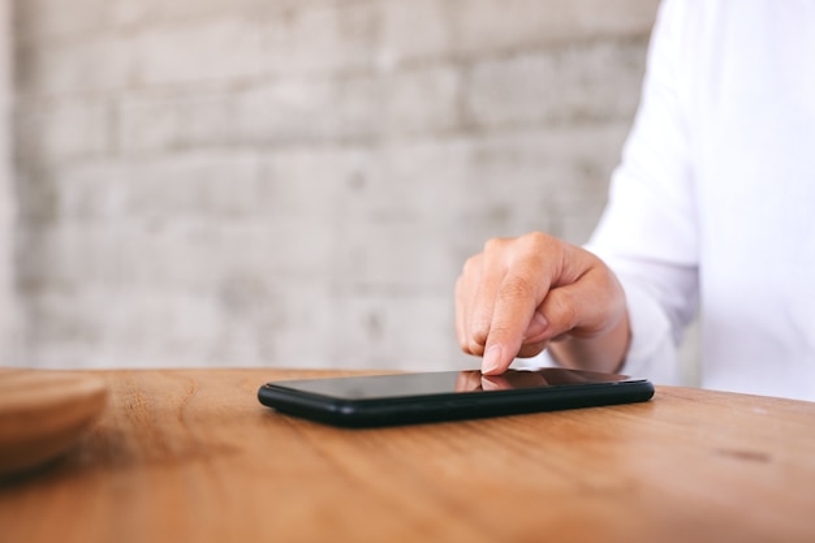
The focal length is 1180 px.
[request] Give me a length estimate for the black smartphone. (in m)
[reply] About 0.148m.
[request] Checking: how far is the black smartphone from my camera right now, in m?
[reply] About 0.431m.
